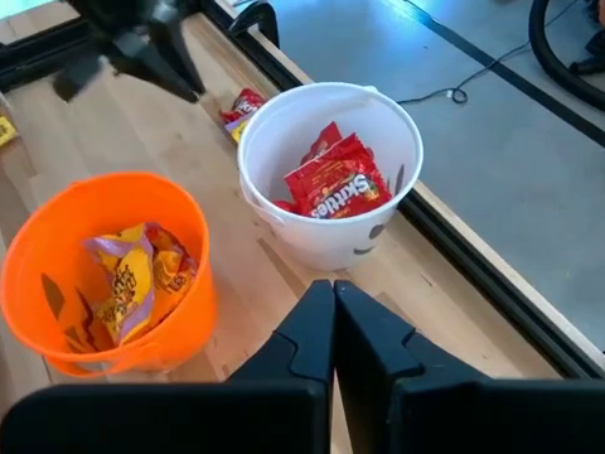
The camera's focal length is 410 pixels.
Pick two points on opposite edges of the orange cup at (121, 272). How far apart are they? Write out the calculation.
Actual size ≈ 14.5 cm
Endpoints: (0, 284), (209, 265)
Size in the image = √((209 − 0)² + (284 − 265)²) = 210 px
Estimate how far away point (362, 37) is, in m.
1.969
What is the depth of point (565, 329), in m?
0.343
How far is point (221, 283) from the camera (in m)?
0.396
